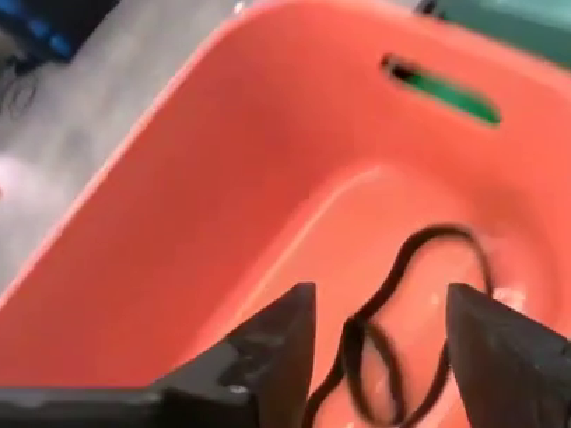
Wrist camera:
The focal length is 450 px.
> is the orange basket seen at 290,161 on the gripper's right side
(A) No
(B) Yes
(A) No
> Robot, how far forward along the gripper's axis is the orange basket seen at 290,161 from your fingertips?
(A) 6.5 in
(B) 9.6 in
(A) 6.5 in
